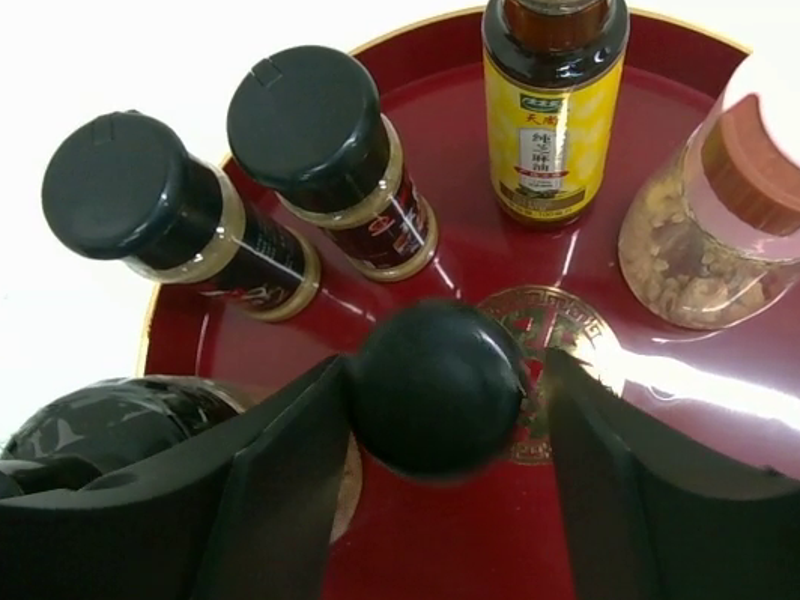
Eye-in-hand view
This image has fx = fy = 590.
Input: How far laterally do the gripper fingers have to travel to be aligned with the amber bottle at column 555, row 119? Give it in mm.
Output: 29 mm to the right.
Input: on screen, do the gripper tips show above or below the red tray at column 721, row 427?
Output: Above.
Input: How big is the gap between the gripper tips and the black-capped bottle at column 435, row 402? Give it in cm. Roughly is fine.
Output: Roughly 2 cm.
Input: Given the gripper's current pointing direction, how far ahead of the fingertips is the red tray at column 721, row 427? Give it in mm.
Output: Roughly 21 mm.
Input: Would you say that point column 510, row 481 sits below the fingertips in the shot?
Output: Yes.
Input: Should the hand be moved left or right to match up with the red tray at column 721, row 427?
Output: Right.
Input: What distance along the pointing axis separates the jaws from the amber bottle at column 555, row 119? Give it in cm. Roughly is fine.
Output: Roughly 6 cm.
